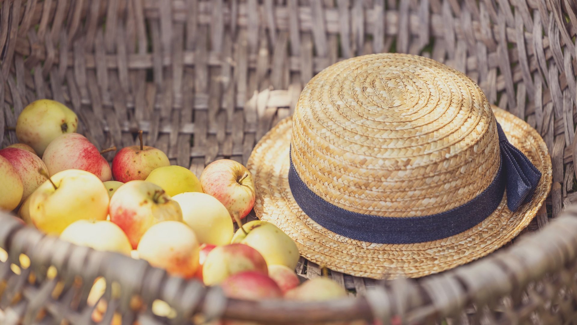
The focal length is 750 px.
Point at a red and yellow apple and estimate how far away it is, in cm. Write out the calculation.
Position in the image: (68, 200)
Opposite edges: (29, 214), (105, 188)
Apparent size = sqrt((105 - 29)^2 + (214 - 188)^2) = 80 px
Physical size: about 6.5 cm
Depth = focal length * physical size / apparent size = 750 * 6.5 / 80 = 60.9 cm
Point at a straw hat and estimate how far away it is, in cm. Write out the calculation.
Position in the image: (398, 169)
Opposite edges: (248, 166), (550, 173)
Apparent size = sqrt((550 - 248)^2 + (173 - 166)^2) = 302 px
Physical size: about 27.5 cm
Depth = focal length * physical size / apparent size = 750 * 27.5 / 302 = 68.3 cm
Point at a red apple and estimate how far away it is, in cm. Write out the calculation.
Position in the image: (141, 208)
Opposite edges: (108, 213), (179, 205)
Apparent size = sqrt((179 - 108)^2 + (213 - 205)^2) = 71 px
Physical size: about 5.8 cm
Depth = focal length * physical size / apparent size = 750 * 5.8 / 71 = 61.3 cm
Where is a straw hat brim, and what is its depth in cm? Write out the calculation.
Position in the image: (388, 254)
Opposite edges: (257, 214), (536, 212)
Apparent size = sqrt((536 - 257)^2 + (214 - 212)^2) = 279 px
Physical size: about 26.1 cm
Depth = focal length * physical size / apparent size = 750 * 26.1 / 279 = 70.2 cm
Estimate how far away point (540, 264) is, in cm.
49.7
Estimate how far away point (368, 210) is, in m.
0.674
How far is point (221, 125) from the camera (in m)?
0.882
